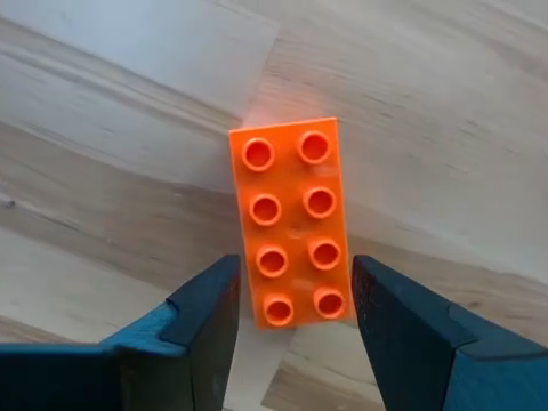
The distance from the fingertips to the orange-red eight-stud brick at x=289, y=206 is 0.8 in.
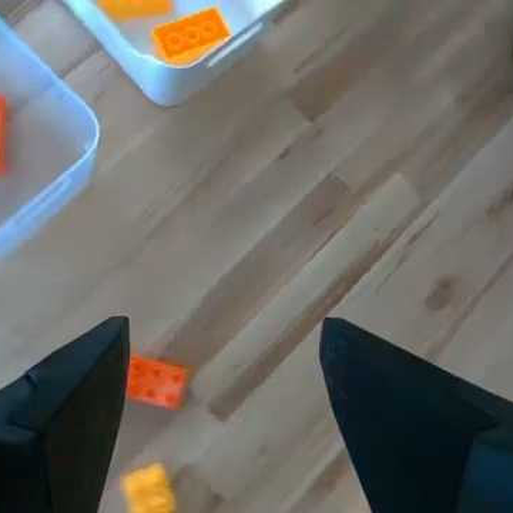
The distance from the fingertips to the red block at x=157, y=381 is 10.1 in.
